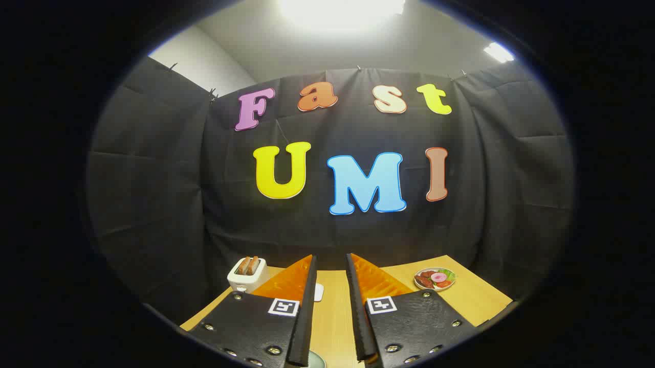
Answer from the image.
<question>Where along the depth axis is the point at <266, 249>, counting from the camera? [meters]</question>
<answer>0.547 m.</answer>
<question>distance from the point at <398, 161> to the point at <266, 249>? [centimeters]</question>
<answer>59.2 cm.</answer>
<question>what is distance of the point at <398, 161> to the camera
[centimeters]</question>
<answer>50.3 cm.</answer>
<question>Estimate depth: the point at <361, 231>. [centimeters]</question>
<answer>52.3 cm.</answer>
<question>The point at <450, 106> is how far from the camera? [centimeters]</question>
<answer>47.6 cm.</answer>
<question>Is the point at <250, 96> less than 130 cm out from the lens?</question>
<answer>Yes.</answer>
